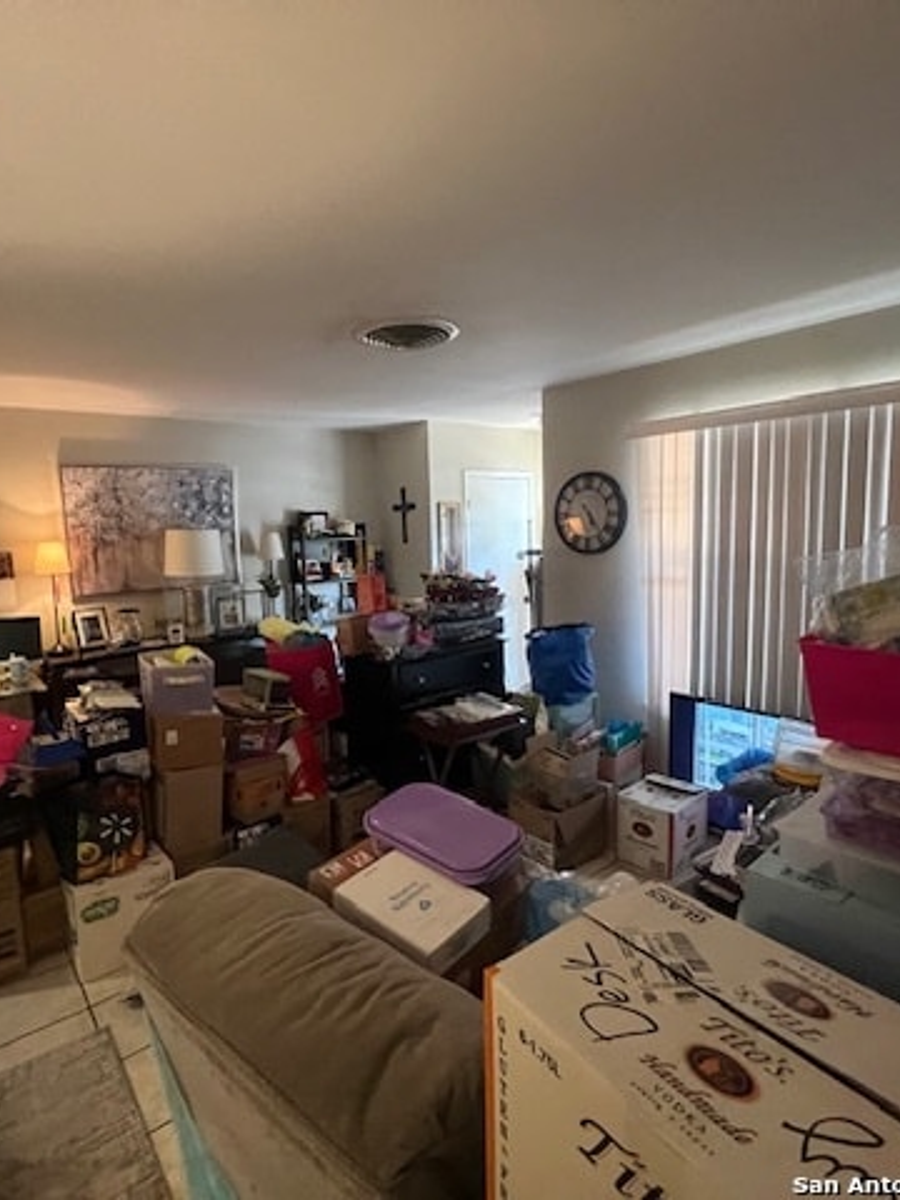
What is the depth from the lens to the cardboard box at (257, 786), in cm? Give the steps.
Opposite edges: (258, 756), (257, 824)
Real span across the view ≈ 27.0 cm
Apparent span = √((258 - 257)² + (824 - 756)²) = 68 px
Focal length ≈ 650 px
Distance from the camera = focal length × real span / apparent span = 650 × 27.0 / 68 = 258.1 cm
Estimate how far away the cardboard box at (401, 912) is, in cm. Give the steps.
Opposite edges: (360, 870), (476, 944)
Real span across the view ≈ 23.7 cm
Apparent span = √((476 - 360)² + (944 - 870)²) = 138 px
Distance from the camera = focal length × real span / apparent span = 650 × 23.7 / 138 = 111.6 cm
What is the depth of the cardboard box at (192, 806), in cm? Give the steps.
Opposite edges: (189, 768), (189, 857)
Real span across the view ≈ 32.7 cm
Apparent span = 857 - 768 = 89 px
Distance from the camera = focal length × real span / apparent span = 650 × 32.7 / 89 = 238.8 cm
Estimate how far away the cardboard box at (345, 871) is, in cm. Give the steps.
Opposite edges: (310, 893), (373, 839)
Real span across the view ≈ 15.9 cm
Apparent span = √((373 - 310)² + (893 - 839)²) = 83 px
Distance from the camera = focal length × real span / apparent span = 650 × 15.9 / 83 = 124.5 cm
